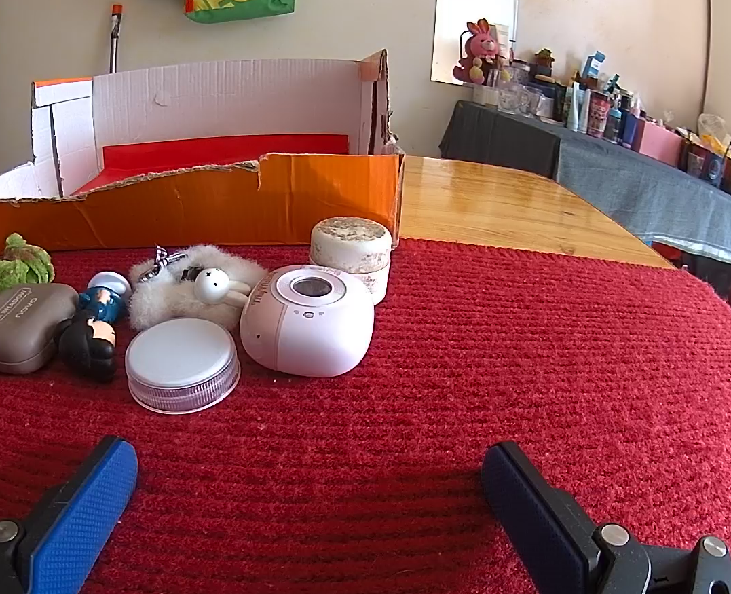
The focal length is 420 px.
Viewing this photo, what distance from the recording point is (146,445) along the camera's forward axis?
10.4cm

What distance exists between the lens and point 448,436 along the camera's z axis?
0.123 metres

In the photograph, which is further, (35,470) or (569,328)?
(569,328)

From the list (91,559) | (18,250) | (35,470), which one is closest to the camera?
(91,559)

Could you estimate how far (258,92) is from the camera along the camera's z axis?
1.185 ft

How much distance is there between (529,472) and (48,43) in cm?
173.5

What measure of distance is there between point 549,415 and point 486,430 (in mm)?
27

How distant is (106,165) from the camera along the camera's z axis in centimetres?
35.9

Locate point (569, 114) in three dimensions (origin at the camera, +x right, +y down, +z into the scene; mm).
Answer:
(678, -591, 1155)

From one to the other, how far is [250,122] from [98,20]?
4.118 ft

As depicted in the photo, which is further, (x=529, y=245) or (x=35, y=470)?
(x=529, y=245)

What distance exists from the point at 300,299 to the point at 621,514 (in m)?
0.126

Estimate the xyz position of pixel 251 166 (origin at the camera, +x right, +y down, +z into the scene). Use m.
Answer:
(-0.051, -0.060, 0.181)

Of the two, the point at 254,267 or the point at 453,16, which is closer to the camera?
the point at 254,267

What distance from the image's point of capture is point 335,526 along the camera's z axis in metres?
0.092

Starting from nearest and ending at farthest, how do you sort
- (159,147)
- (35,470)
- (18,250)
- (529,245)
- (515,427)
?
(35,470)
(515,427)
(18,250)
(529,245)
(159,147)

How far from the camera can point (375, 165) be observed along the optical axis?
0.204 metres

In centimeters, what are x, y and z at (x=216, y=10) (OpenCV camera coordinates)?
(-39.5, -84.5, 95.4)

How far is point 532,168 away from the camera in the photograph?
2.719 ft

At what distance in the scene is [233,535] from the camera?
0.086m

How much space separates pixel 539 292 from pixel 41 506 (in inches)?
8.88

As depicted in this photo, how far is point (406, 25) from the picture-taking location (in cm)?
115.2

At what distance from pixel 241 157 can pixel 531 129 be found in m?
0.704
